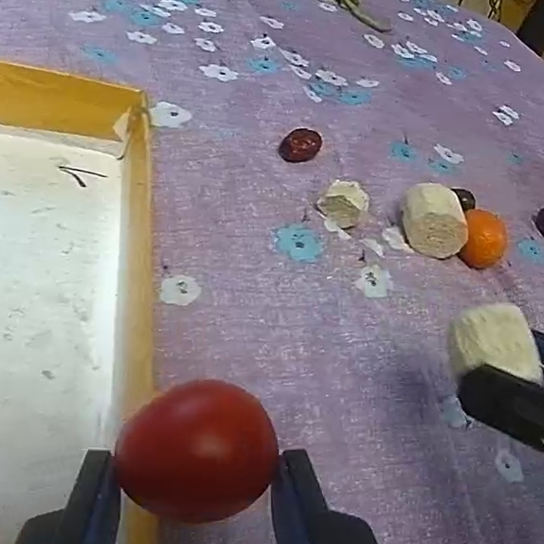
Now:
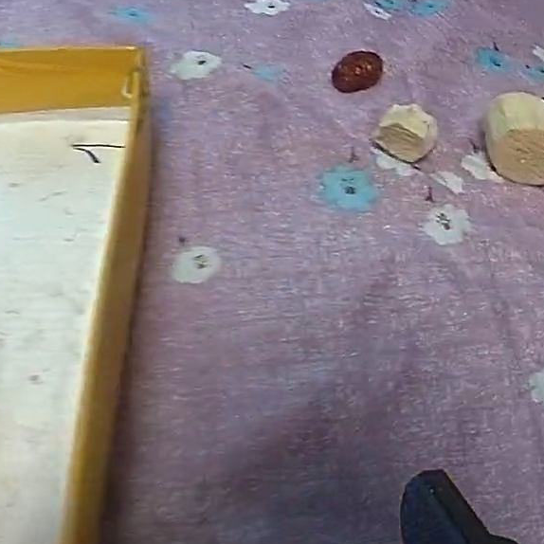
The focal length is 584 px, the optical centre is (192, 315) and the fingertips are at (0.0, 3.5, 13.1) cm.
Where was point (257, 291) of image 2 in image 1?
[232, 317]
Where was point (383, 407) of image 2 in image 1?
[339, 418]
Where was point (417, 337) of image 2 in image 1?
[357, 366]
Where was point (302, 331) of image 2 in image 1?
[271, 353]
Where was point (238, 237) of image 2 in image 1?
[212, 271]
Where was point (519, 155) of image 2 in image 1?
[431, 233]
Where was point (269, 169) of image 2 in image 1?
[234, 217]
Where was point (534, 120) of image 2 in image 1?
[448, 207]
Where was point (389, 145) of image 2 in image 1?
[330, 212]
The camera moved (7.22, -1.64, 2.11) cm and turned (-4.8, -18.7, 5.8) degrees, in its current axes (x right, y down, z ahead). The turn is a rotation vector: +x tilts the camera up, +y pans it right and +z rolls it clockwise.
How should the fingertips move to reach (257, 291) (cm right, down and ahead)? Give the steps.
Match in image 1: (232, 317)
Lens distortion: small
Without the rotation = (232, 317) rotated by (4.8, 18.7, -5.8) degrees = (433, 251)
Disparity in x = 433 - 257 = 176 px
Pixels from centre = 433 - 192 = 241 px
Depth = (focal length * move right - pixels from centre * move ahead) / disparity = (584 * 7.22 - 241 * 2.11) / 176 = (4216.48 - 508.51) / 176 = 3707.97 / 176 = 21.1 cm
Right of the camera = (x - centre x) * depth / focal length = (257 - 192) * 21.1 / 584 = 2.3 cm
Down from the camera = (y - centre y) * depth / focal length = (291 - 315) * 21.1 / 584 = -0.9 cm
Offset = (right, down, depth) - fingertips = (2.3, -0.9, 21.1) - (0.0, 3.5, 13.1) = (2.3, -4.4, 8.0) cm
Between the fingers? no
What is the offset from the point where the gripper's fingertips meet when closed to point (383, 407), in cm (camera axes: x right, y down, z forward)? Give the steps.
Match in image 1: (339, 418)
Lens distortion: small
Without the rotation = (339, 418) rotated by (4.8, 18.7, -5.8) degrees = (575, 352)
Disparity in x = 575 - 383 = 192 px
Pixels from centre = 575 - 192 = 383 px
Depth = (focal length * move right - pixels from centre * move ahead) / disparity = (584 * 7.22 - 383 * 2.11) / 192 = (4216.48 - 808.13) / 192 = 3408.35 / 192 = 17.8 cm
Right of the camera ~ 6.1 cm
Down from the camera ~ 2.9 cm
Offset = (right, down, depth) - fingertips = (6.1, 2.9, 17.8) - (0.0, 3.5, 13.1) = (6.1, -0.6, 4.7) cm
Between the fingers? no
